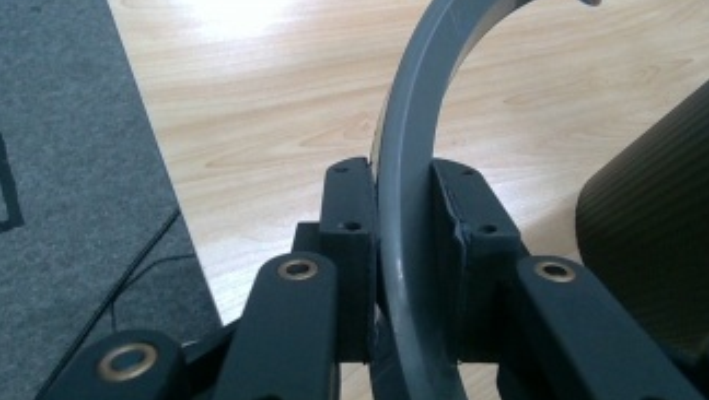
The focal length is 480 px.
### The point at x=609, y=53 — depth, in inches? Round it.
roughly 22 inches

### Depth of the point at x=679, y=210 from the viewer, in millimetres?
roughly 320 millimetres

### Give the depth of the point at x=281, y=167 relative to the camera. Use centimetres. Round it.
roughly 38 centimetres

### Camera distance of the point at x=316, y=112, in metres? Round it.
roughly 0.41 metres

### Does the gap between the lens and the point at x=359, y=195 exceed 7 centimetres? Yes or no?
yes

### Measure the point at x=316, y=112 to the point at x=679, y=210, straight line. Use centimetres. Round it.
roughly 29 centimetres

